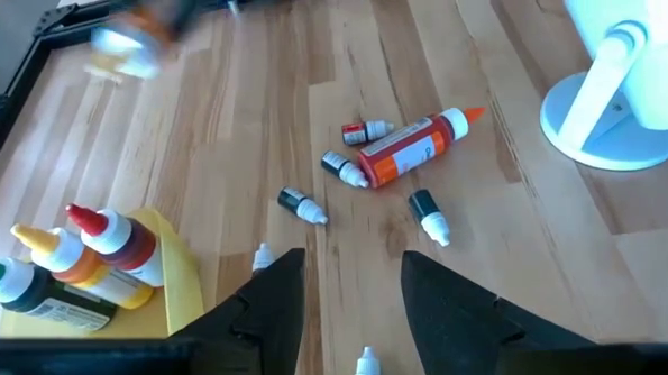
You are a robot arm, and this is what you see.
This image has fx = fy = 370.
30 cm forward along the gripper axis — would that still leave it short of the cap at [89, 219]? no
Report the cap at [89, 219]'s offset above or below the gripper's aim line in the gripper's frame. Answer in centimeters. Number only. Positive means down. +3.2
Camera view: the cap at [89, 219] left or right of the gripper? left
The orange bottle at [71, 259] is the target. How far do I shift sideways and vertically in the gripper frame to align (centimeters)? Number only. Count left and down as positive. [+18.3, +6.2]
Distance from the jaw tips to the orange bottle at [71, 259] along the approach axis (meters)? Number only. 0.119
